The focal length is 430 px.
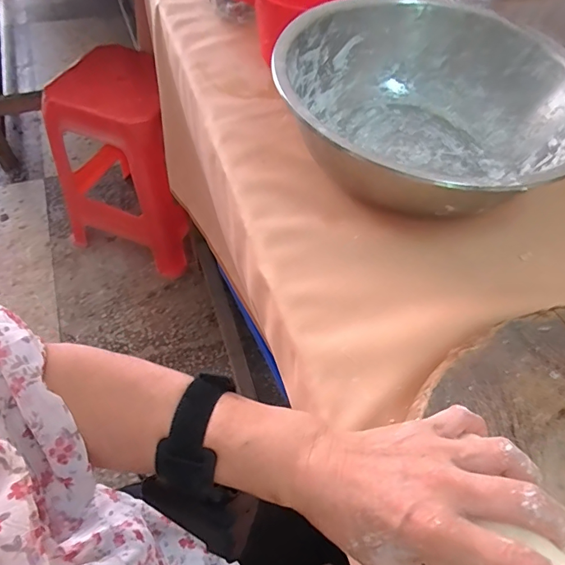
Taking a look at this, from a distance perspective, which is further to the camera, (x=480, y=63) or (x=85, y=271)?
(x=85, y=271)

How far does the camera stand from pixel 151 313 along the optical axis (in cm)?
122.1

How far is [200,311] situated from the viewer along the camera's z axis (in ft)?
4.006

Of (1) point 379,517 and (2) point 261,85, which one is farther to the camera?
(2) point 261,85

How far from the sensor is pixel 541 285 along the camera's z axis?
1.459 ft

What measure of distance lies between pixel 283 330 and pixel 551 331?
22.9 cm

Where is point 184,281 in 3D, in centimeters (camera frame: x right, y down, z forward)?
(-29.1, 0.0, 127.8)

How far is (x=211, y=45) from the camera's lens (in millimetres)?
662

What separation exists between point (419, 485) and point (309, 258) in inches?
10.33

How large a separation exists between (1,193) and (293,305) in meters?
1.417

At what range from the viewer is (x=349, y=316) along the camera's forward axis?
1.323 feet

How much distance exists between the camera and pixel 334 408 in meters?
0.346

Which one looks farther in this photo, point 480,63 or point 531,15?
point 531,15

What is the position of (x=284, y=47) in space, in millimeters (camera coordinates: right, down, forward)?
(2, -257, 483)

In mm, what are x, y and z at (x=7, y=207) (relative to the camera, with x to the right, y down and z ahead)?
(-887, -239, 1384)

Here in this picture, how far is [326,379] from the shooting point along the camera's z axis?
14.31 inches

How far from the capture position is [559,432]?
314 millimetres

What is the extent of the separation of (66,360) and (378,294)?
27.9 centimetres

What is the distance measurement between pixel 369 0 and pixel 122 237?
971mm

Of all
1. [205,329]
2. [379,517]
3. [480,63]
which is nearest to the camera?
[379,517]

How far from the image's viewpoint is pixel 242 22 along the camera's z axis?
2.364 ft

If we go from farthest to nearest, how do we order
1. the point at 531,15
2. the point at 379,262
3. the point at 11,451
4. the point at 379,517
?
the point at 531,15 → the point at 379,262 → the point at 379,517 → the point at 11,451

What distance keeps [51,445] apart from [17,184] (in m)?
1.533
